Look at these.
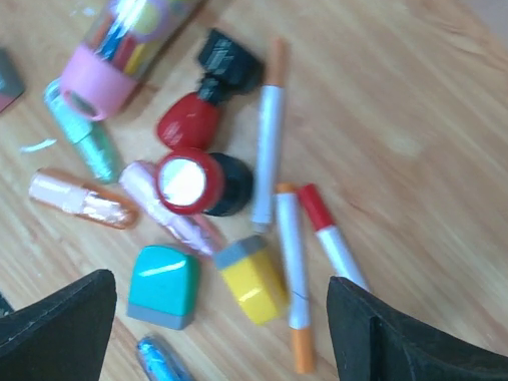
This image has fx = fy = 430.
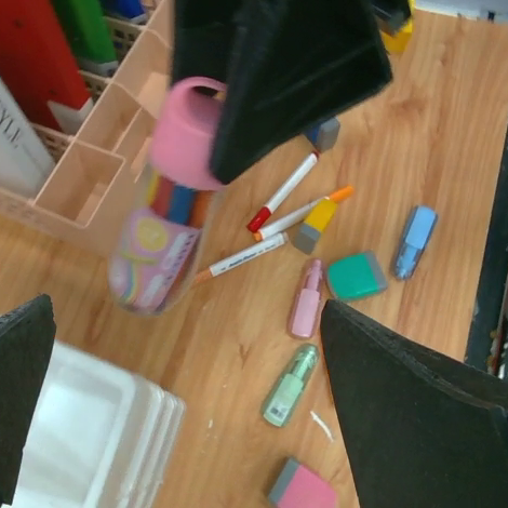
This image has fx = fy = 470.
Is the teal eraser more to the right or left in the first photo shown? Left
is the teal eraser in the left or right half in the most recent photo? Right
